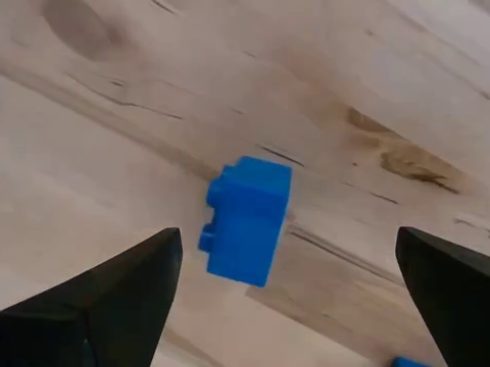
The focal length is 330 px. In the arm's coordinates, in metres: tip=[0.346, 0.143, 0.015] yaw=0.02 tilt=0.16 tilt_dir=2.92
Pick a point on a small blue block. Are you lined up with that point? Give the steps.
Small blue block: at (247, 218)
Where the gripper would land: (297, 213)
Error right in the image: about -0.014 m
Error up in the image: about 0.009 m
Image right, in the arm's axes = (cos(yaw), sin(yaw)) = (cos(0.02), sin(0.02)) = (1.000, 0.020)
Image up, in the arm's axes = (-sin(yaw), cos(yaw)) = (-0.020, 1.000)
Move = error right * image right + error up * image up = -0.014 * (1.000, 0.020) + 0.009 * (-0.020, 1.000) = (-0.014, 0.009) m
Target = tip + move = (0.346, 0.143) + (-0.014, 0.009) = (0.332, 0.152) m
Distance to move = sqrt((-0.014)^2 + 0.009^2) = 0.017 m
Lined up (within 0.02 m)? 0.017 < 0.02, so yes
